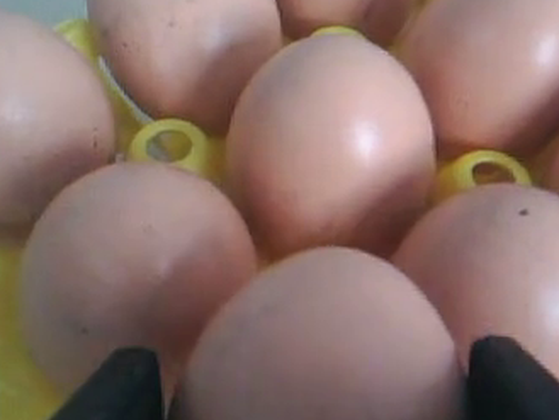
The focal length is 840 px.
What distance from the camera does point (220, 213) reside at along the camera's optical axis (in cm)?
14.6

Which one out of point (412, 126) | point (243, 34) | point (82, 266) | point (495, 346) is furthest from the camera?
point (243, 34)

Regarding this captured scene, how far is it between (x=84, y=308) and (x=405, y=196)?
6.3 cm

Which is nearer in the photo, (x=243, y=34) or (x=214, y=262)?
(x=214, y=262)

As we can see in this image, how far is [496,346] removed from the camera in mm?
113

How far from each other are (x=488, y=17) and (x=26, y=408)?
11.8 centimetres

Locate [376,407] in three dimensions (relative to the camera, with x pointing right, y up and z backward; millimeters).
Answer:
(11, -22, -95)

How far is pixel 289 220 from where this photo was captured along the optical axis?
15.9cm

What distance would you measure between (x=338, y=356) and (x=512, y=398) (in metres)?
0.021

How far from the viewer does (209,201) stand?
14.6 centimetres

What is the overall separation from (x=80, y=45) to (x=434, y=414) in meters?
0.131

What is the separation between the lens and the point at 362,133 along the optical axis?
0.502 feet

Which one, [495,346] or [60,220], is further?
[60,220]

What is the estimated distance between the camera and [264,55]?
0.187 meters

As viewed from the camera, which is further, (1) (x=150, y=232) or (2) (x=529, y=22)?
(2) (x=529, y=22)

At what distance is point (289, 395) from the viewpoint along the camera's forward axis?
96mm

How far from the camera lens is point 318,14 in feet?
0.671

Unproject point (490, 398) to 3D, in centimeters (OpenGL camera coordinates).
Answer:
(2.6, -2.3, -10.5)

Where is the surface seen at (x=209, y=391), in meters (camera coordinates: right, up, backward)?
(-0.008, -0.022, -0.102)

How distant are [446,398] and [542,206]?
48 mm

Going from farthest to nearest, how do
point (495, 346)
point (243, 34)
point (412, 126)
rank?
1. point (243, 34)
2. point (412, 126)
3. point (495, 346)

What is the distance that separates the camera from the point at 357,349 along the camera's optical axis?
9.8 centimetres
